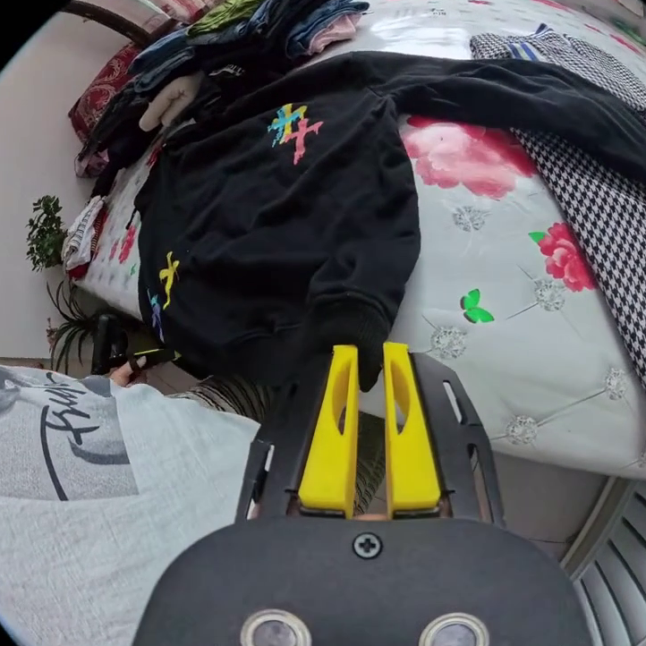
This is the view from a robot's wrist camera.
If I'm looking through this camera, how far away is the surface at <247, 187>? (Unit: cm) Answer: 42.7 centimetres
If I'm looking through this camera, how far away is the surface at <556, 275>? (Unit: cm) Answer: 21.4 centimetres
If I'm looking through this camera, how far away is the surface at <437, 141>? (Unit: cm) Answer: 30.8 centimetres
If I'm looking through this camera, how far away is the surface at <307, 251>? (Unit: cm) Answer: 33.7 centimetres
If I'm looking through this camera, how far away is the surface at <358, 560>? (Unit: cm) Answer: 3.7 centimetres
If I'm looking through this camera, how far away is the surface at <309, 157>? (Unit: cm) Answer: 37.4 centimetres
